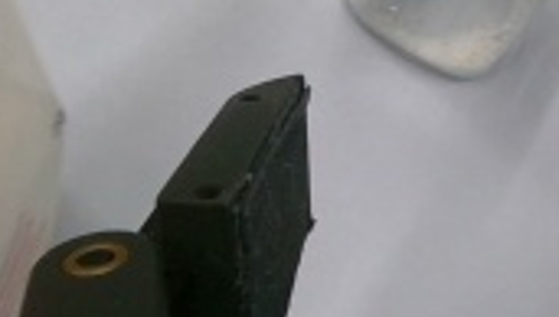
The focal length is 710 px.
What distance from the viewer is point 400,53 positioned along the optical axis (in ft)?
0.928

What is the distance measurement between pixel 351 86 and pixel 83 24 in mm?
98

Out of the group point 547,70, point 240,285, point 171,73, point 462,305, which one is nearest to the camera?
point 240,285

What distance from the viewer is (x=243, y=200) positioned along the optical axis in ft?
0.253

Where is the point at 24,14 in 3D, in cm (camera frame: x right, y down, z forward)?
(-8.7, -5.1, 26.5)

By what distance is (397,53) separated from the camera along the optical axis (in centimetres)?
28.3

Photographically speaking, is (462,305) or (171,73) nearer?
(462,305)

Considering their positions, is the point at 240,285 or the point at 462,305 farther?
the point at 462,305

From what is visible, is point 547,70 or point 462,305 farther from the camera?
point 547,70

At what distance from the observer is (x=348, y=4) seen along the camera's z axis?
0.288 meters

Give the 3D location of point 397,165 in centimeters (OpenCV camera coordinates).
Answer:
(4.4, 0.2, 26.2)

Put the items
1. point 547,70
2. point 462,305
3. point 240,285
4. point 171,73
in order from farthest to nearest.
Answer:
point 547,70 > point 171,73 > point 462,305 > point 240,285

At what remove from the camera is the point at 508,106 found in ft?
0.921

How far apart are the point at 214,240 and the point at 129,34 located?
205 millimetres

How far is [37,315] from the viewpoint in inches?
2.68

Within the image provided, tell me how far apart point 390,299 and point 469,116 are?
82mm

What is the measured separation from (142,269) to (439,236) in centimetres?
19.5

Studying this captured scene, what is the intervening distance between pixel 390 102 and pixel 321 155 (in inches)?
1.44

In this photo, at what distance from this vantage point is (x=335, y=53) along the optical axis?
0.913ft

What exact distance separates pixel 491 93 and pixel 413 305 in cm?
9.6

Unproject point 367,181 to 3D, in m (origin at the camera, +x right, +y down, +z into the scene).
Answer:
(0.033, 0.008, 0.258)

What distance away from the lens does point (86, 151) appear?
24.8 cm

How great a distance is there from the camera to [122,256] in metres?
0.075
